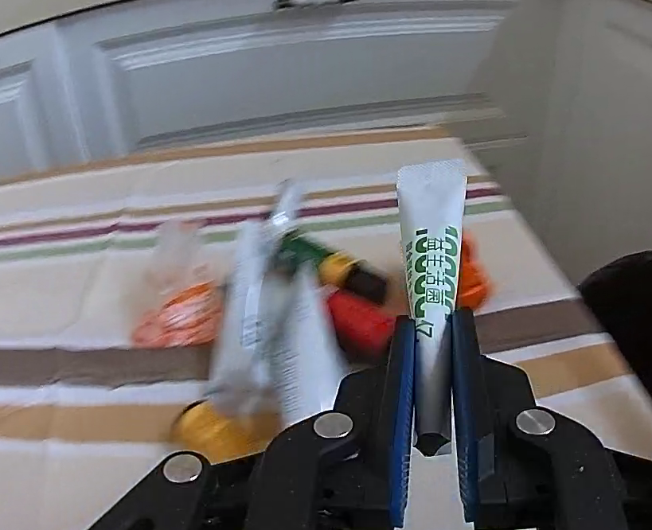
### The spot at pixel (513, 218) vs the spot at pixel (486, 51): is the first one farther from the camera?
no

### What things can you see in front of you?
I see a white tube with green print between my gripper's jaws, a blurry pile of colourful items and white packets, a striped tablecloth and pale panelling behind.

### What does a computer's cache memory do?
It keeps frequently used data close to the processor so it can be reached faster.

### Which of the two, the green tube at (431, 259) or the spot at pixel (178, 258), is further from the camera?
The spot at pixel (178, 258), it's more distant.

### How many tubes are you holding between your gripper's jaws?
Just one

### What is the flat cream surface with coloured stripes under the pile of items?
A striped tablecloth

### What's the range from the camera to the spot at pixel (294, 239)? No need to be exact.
Close to 289 millimetres.

